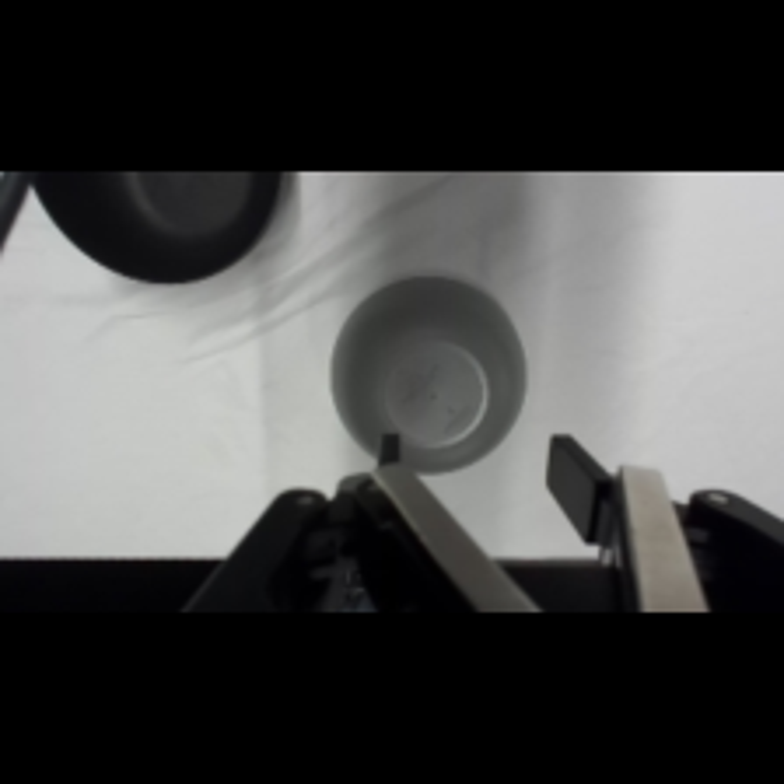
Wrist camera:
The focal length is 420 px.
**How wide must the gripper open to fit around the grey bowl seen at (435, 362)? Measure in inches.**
roughly 6.3 inches

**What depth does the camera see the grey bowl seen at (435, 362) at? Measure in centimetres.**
roughly 33.7 centimetres

